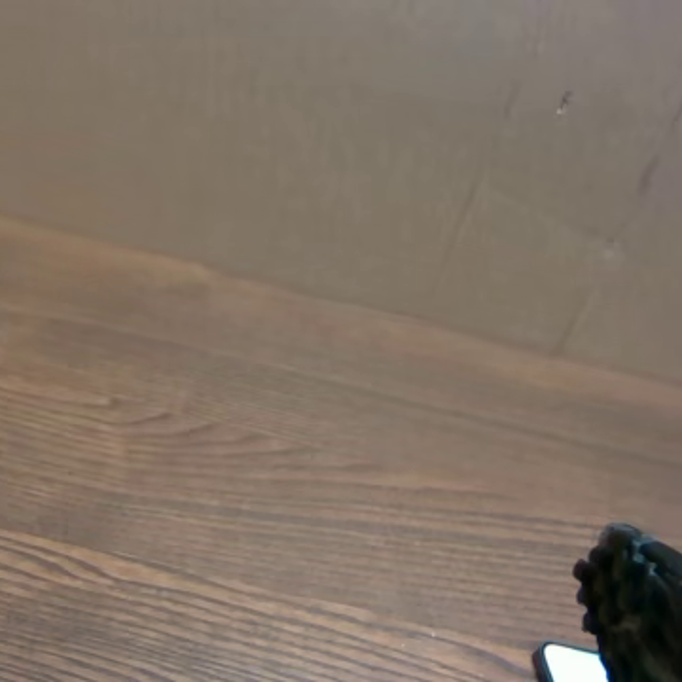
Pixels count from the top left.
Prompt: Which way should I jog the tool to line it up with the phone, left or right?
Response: right

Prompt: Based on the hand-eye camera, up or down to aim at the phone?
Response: down

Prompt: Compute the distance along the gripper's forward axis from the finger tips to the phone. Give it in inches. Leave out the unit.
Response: 5.1

